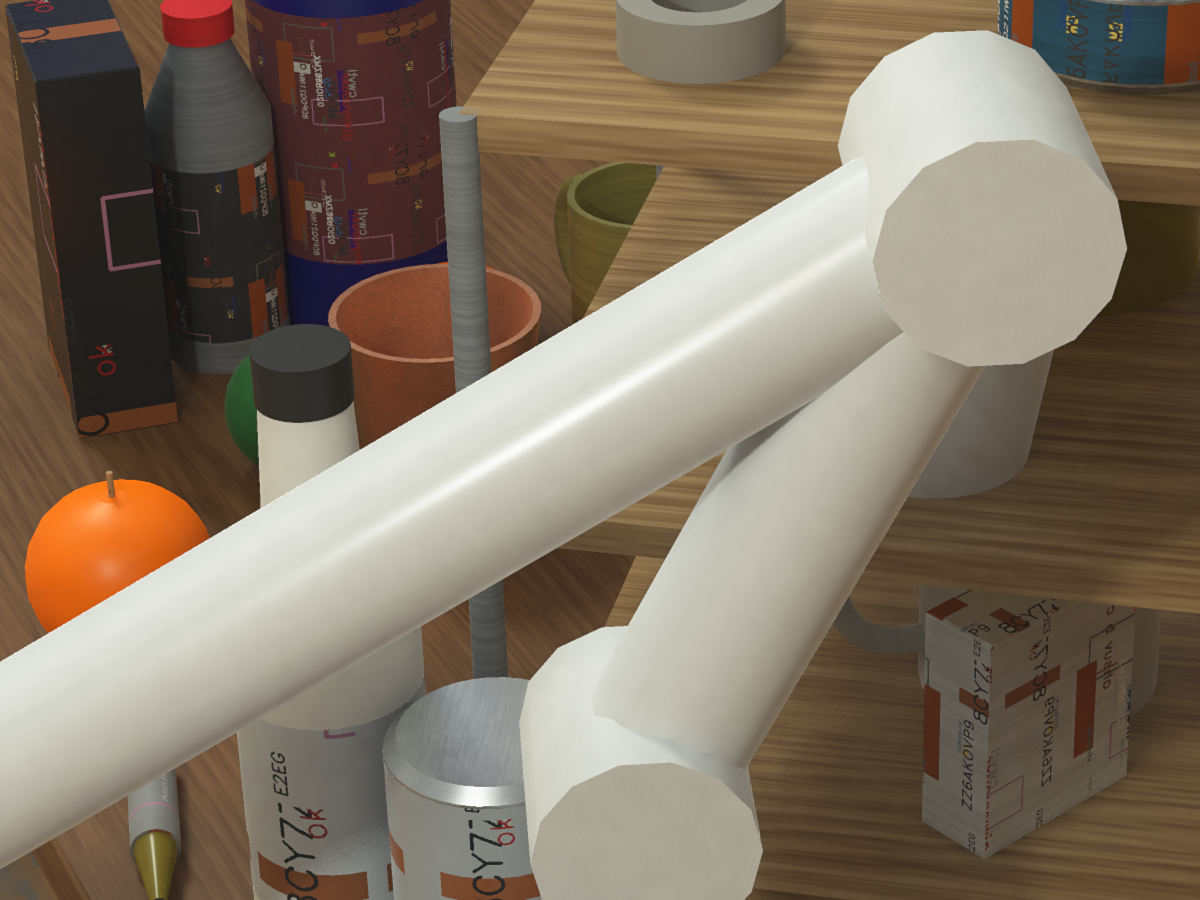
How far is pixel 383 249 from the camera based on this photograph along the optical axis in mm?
1480

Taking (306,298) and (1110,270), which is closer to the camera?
(1110,270)

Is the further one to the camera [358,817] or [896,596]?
[896,596]

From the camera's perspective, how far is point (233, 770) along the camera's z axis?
4.015 ft

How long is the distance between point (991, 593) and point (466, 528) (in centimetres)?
31.6

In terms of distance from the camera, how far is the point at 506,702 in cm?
103.6

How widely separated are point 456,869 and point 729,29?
264mm

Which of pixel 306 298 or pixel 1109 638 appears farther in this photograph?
pixel 306 298

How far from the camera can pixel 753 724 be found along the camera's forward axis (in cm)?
90.7

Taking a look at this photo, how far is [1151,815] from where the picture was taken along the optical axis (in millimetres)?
1163

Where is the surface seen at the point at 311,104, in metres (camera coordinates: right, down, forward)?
(-0.122, -0.146, 1.447)

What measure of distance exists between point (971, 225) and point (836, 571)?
109 millimetres

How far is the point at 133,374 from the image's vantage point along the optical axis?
56.29 inches

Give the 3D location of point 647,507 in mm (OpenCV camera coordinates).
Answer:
(15, 18, 1083)

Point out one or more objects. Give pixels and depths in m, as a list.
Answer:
- bottle (214, 192): 1.441 m

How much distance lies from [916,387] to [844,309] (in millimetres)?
31

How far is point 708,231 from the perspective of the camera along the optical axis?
125.4cm

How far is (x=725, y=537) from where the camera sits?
884mm
